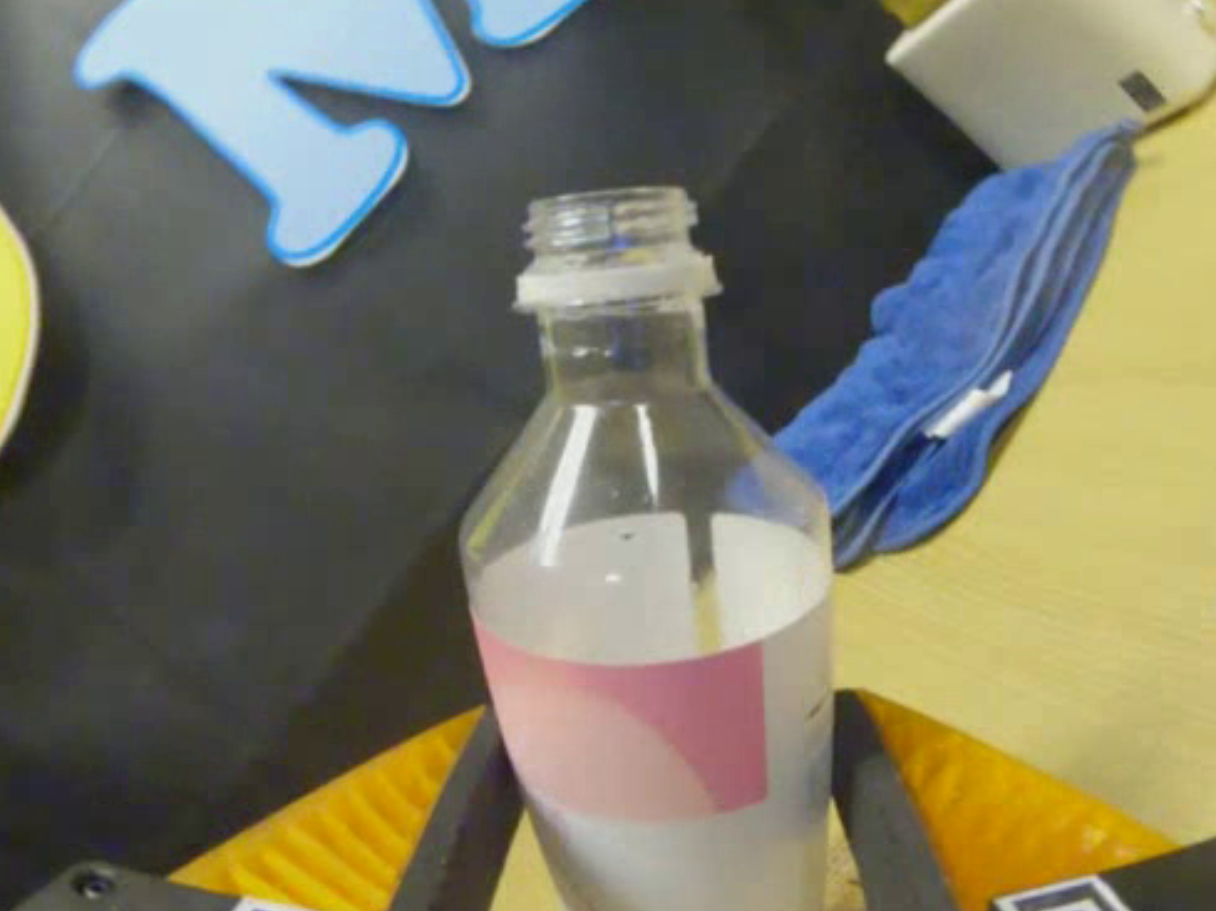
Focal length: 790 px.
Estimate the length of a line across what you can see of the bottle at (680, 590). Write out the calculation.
True size: about 5.3 cm
Opposite edges: (470, 590), (827, 590)
Size in pixels = 827 - 470 = 357 px
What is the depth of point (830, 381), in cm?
55.4
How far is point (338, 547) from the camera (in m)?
0.472
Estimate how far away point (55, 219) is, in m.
0.449
